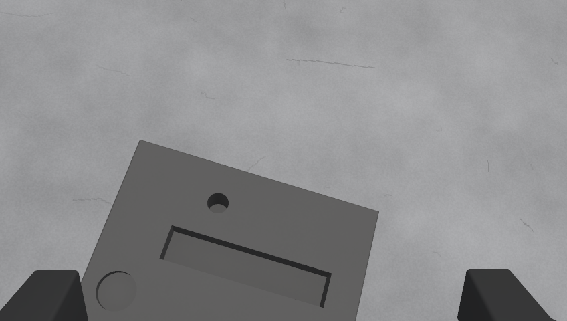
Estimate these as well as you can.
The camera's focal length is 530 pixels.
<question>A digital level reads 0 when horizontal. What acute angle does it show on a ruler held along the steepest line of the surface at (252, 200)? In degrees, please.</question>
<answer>0</answer>
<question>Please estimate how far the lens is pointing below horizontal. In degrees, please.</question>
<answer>69</answer>
